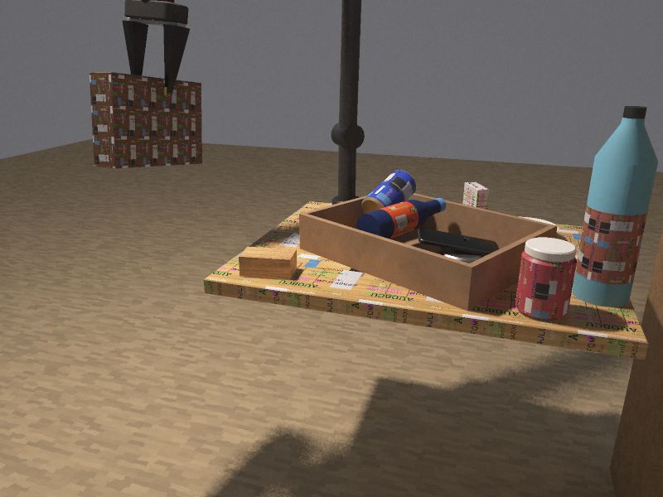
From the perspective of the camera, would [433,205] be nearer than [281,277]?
No

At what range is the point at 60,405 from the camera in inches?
68.33

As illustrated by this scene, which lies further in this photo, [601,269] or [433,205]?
[433,205]

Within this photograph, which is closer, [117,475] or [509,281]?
[509,281]

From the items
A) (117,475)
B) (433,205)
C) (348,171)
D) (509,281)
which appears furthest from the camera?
(117,475)

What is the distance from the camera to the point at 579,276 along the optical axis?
0.922m

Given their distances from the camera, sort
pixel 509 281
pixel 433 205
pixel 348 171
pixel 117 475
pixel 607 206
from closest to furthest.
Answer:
pixel 607 206
pixel 509 281
pixel 433 205
pixel 348 171
pixel 117 475

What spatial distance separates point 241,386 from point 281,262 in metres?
0.971

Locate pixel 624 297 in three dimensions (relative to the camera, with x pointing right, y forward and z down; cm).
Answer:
(47.3, 89.9, 8.0)

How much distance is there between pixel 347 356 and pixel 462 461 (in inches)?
24.18

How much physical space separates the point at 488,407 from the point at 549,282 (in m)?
1.022

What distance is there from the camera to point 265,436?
5.252 feet

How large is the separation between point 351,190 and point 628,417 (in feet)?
2.871

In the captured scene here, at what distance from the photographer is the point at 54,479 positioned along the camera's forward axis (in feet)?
4.735

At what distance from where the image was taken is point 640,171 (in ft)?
2.700

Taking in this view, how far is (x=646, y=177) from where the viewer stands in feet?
2.718

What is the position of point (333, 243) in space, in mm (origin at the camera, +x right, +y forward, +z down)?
(4, 1072, -10)

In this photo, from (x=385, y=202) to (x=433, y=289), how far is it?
0.285 m

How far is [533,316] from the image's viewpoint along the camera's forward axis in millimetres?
855

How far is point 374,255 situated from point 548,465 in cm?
91.0

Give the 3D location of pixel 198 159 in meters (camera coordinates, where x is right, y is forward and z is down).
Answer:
(-0.281, 1.176, -0.188)

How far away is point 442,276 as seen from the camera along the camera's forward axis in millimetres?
903

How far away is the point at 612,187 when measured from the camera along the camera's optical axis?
844mm
